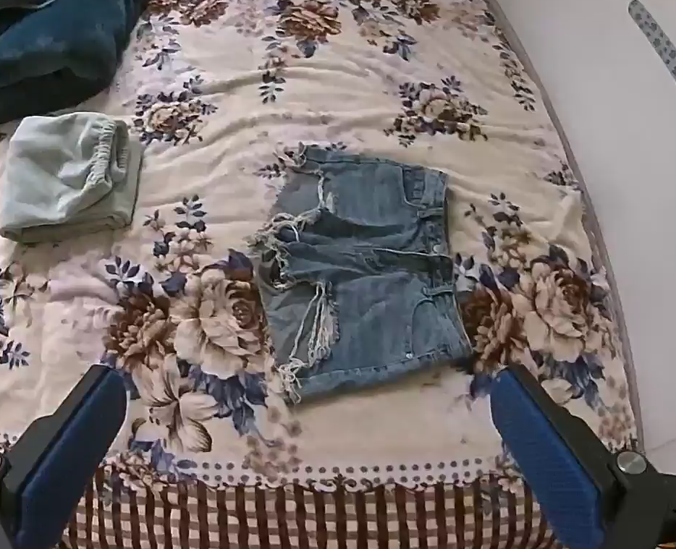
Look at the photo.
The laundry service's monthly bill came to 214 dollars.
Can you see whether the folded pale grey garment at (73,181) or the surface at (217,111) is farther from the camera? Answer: the surface at (217,111)
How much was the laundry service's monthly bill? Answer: The monthly bill was 214 dollars.
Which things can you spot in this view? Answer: There are frayed denim shorts, a folded pale garment, a dark blue cloth item, a floral blanket and two gripper fingers.
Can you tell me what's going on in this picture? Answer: A gripper is held over a flowery blanket where a pair of frayed blue denim shorts is laid out, with other clothing off to the left.
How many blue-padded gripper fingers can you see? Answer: Two gripper fingers
